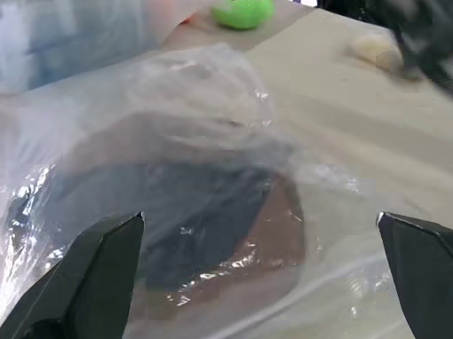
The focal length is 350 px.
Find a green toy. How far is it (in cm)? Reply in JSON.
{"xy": [246, 11], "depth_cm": 52.3}
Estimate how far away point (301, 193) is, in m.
0.288
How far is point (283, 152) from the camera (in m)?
0.327
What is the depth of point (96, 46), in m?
0.380
